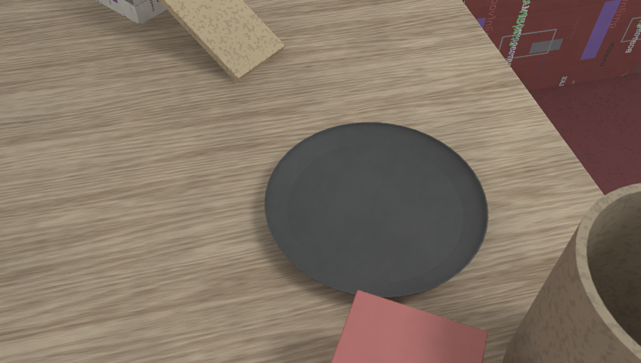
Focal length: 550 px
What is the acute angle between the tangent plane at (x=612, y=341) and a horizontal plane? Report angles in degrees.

90

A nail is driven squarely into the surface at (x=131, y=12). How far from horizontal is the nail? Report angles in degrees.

0

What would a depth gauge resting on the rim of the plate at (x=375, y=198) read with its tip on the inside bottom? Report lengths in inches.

0.4

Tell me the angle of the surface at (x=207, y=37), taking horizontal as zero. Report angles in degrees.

28

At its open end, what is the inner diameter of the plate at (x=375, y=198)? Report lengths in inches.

6.1

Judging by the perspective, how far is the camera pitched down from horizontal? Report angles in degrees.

49

